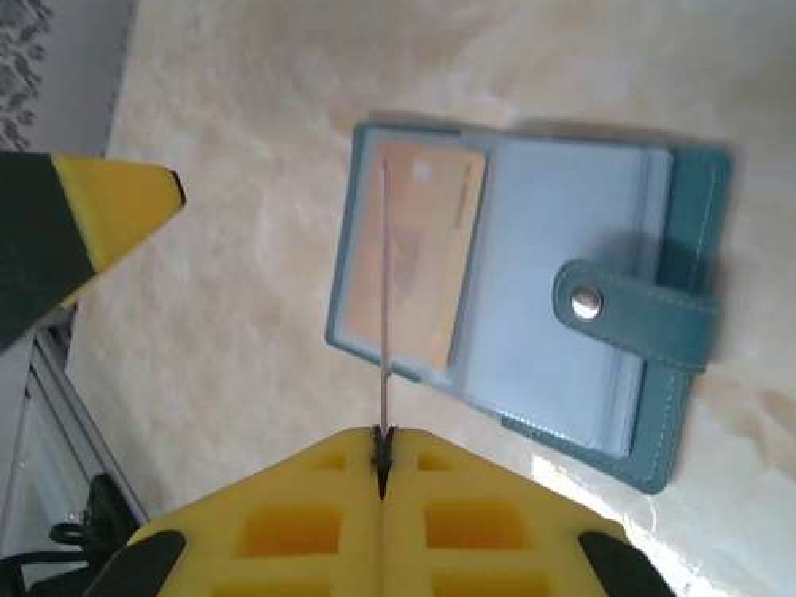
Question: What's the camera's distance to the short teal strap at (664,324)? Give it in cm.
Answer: 17.1 cm.

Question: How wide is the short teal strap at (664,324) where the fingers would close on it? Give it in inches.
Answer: 0.8 in.

